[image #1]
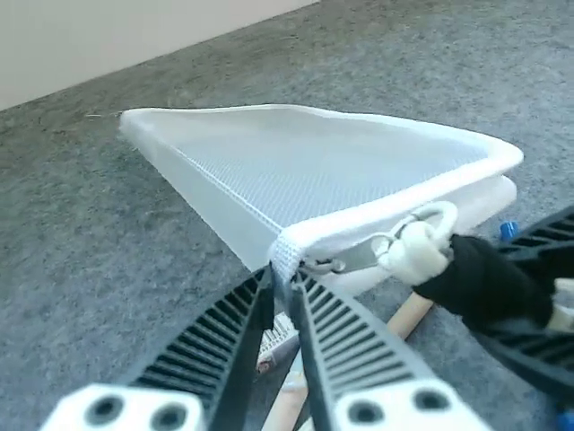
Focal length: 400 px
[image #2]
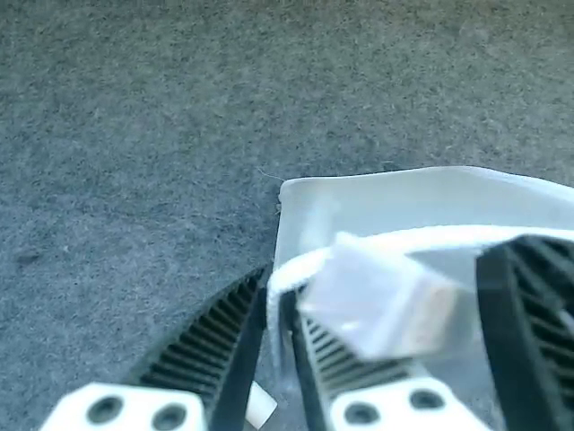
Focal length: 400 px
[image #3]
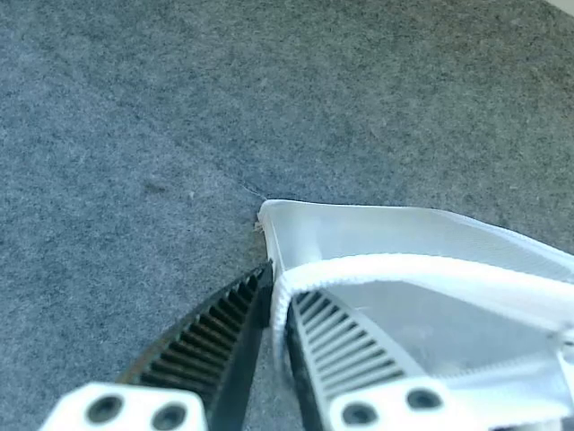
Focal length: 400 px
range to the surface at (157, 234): 30.7 centimetres
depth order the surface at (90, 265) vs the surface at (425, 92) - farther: the surface at (425, 92)
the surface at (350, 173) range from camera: 33.6 centimetres
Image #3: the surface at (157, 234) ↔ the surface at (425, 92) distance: 26.3 centimetres
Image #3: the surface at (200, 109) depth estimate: 34.2 centimetres
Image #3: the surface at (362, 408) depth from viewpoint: 7.2 centimetres
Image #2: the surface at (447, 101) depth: 29.2 centimetres
